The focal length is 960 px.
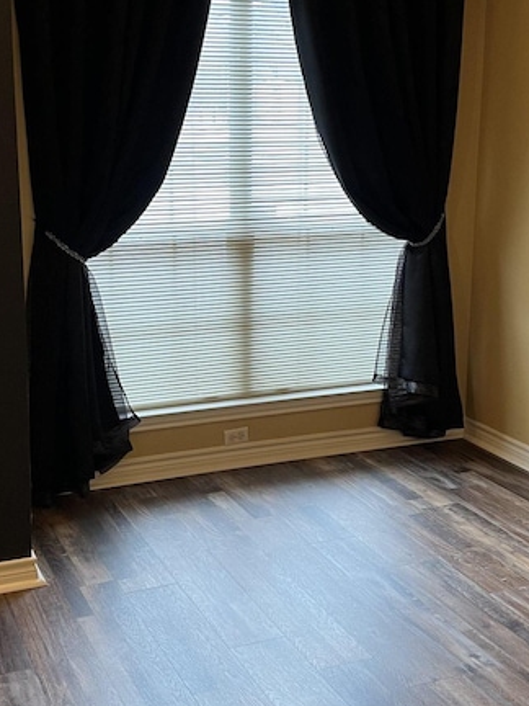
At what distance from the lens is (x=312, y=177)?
4.08 m

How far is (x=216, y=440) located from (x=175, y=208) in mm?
1010

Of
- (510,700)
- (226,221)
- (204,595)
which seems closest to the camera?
(510,700)

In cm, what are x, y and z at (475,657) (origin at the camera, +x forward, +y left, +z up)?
(272, -58, -84)

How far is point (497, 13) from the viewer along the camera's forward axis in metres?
4.12

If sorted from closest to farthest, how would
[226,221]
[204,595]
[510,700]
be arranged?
[510,700]
[204,595]
[226,221]

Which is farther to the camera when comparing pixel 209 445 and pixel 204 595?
pixel 209 445

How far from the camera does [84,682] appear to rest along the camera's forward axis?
259 centimetres

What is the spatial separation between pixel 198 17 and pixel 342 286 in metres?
1.33

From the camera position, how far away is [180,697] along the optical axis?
2535mm

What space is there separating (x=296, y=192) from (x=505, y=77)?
1.03m

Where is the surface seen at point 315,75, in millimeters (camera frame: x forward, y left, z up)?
(3853, -209, 1124)

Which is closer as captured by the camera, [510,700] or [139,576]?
[510,700]

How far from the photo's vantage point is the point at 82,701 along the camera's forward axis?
8.22ft

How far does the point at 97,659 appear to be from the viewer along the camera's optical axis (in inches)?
106

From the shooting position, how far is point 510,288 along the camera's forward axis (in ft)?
13.9

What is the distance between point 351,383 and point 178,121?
4.73ft

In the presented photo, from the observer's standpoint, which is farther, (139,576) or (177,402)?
(177,402)

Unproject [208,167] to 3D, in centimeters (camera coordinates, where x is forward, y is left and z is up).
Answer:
(388, 23, 76)

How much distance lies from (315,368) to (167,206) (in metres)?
1.00

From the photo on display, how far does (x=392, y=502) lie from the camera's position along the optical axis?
3821 mm

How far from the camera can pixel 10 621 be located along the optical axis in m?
2.90

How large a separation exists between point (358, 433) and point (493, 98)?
5.26ft
